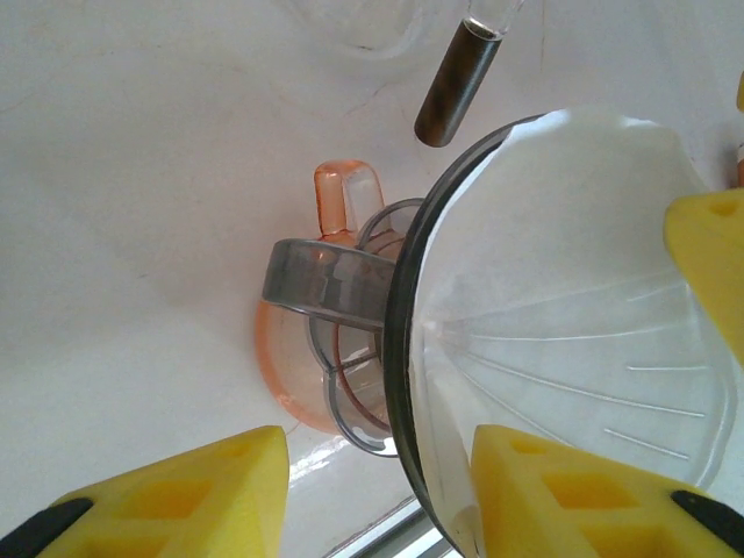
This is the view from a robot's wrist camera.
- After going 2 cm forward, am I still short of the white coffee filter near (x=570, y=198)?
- yes
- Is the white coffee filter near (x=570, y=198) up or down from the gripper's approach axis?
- up
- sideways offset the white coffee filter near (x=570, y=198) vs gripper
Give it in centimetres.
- right by 4.6 cm
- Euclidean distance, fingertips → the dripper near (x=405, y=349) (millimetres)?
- 25 mm
